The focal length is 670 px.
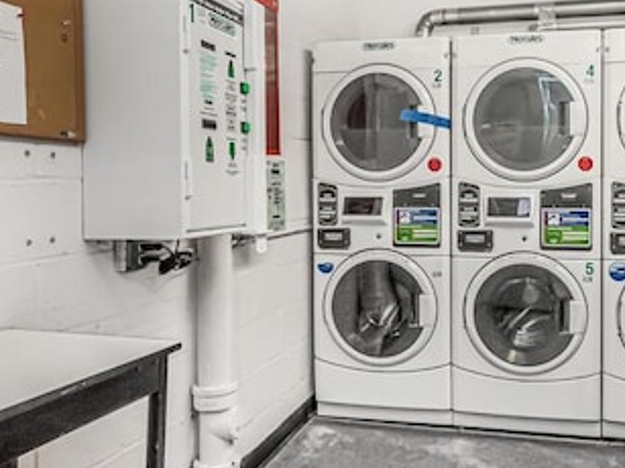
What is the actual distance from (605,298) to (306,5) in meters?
2.05

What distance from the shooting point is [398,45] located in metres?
3.15

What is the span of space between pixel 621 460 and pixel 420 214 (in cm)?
141

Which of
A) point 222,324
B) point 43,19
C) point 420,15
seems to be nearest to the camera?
point 43,19

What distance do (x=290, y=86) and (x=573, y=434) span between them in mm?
2130

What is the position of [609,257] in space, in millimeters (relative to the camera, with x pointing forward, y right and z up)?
(2911, 1366, -108)

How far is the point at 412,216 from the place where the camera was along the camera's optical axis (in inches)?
125

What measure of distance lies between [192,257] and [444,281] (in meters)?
1.43

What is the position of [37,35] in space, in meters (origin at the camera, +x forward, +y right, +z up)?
(1.70, -0.65, 0.48)

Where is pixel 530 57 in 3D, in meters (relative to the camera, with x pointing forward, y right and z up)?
(2.93, 1.01, 0.81)

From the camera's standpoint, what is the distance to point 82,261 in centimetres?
191

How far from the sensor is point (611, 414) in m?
2.97

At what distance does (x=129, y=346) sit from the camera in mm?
1449

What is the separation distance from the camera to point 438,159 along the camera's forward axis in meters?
3.12

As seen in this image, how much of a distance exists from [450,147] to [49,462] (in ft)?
6.86

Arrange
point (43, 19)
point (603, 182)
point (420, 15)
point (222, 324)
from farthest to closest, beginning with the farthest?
point (420, 15), point (603, 182), point (222, 324), point (43, 19)

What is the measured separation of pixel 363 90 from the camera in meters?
3.26

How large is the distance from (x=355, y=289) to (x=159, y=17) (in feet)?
6.39

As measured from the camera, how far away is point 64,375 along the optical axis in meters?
1.23

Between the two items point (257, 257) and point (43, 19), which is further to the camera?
point (257, 257)

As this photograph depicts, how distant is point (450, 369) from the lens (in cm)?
321

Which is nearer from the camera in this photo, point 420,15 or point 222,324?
point 222,324

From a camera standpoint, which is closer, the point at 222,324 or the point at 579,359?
the point at 222,324
